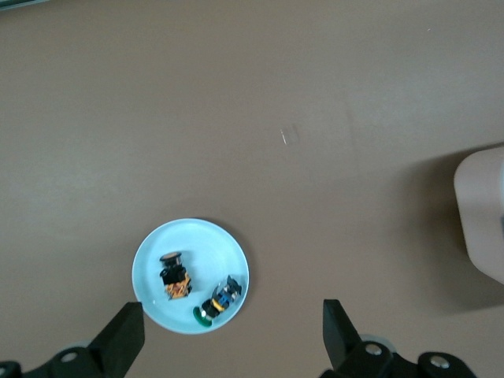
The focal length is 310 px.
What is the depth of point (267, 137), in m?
0.48
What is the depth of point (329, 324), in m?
0.14
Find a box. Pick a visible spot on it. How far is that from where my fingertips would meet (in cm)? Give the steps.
Where the fingertips would meet: pixel (235, 307), depth ≈ 16.4 cm
Box: pixel (484, 213), depth ≈ 38.7 cm
Forward = object depth - fingertip depth = 38.7 - 16.4 = 22.3 cm
Right of the fingertips ≈ 30.5 cm
Down from the fingertips ≈ -3.6 cm
Total distance = √(forward² + right² + down²) = √(22.3² + 30.5² + (-3.6)²) = 38.0 cm
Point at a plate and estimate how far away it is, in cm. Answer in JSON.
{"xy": [197, 242], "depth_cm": 48.7}
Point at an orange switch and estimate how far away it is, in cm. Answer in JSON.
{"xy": [175, 277], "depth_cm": 46.2}
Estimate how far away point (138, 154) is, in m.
0.48
